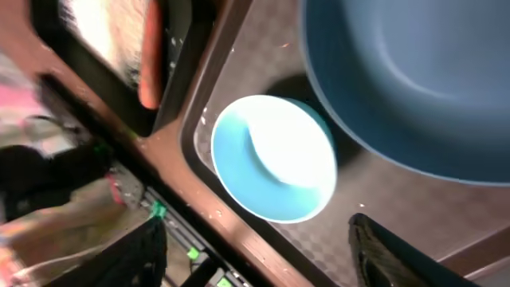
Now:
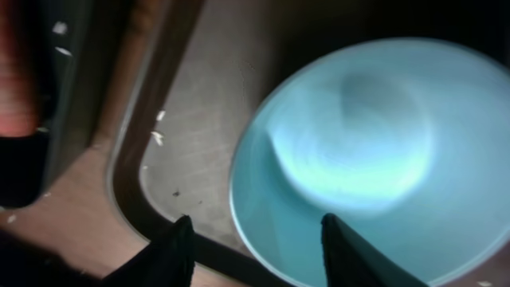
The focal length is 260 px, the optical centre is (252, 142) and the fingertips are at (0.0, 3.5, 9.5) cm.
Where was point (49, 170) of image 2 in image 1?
[157, 119]
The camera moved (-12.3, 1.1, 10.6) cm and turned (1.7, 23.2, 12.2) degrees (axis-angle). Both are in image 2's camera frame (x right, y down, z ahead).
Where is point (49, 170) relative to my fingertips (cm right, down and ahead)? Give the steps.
Match in image 1: (157, 119)
Lens distortion: small
With the camera's turn undone = (157, 119) rotated by (-1.7, -23.2, -12.2) degrees = (5, 161)
Disparity in x = 5 - 49 = -44 px
Pixels from centre = 5 - 252 = -247 px
Depth = (focal length * move right - pixels from centre * move ahead) / disparity = (260 * (-12.3) - (-247) * 10.6) / (-44) = (-3198 - (-2618.2)) / (-44) = -579.8 / (-44) = 13.2 cm
Right of the camera ≈ -10.5 cm
Down from the camera ≈ 1.4 cm
From the fingertips = (right, down, depth) - fingertips = (-10.5, 1.4, 13.2) - (0.0, 3.5, 9.5) = (-10.5, -2.1, 3.7) cm
Between the fingers? no
